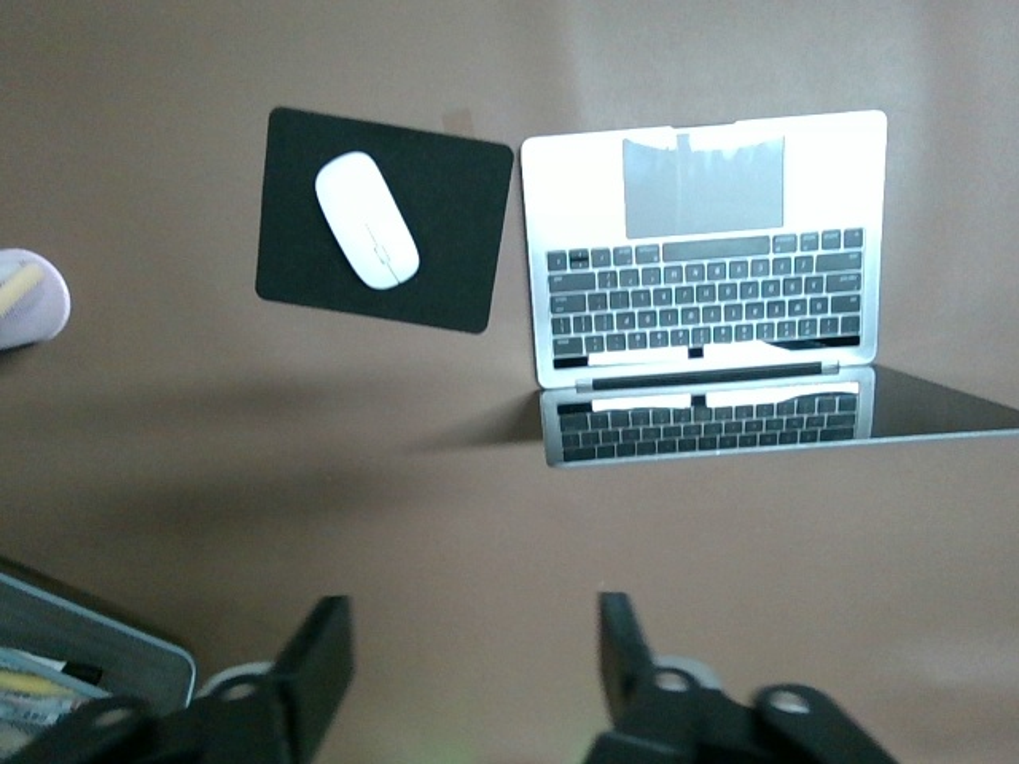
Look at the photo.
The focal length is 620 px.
Prompt: What's your best estimate of how long the white mouse is?
Response: 4.4 inches.

Prompt: Jaw opening for the white mouse?
Response: Just about 2.2 inches.

Prompt: need width of the laptop
Response: About 11.9 inches, judging by the image.

Prompt: Based on this photo, what's the distance between the laptop @ (706, 258) and the white mouse @ (355, 199)?
Response: They're about 11.7 inches apart.

